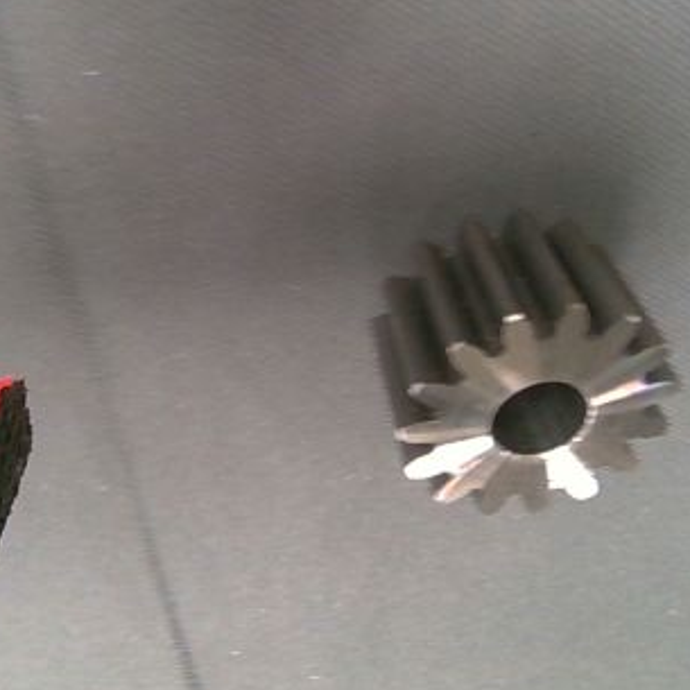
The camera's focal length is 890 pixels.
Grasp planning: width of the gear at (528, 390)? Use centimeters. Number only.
3.7

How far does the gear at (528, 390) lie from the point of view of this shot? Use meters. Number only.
0.137

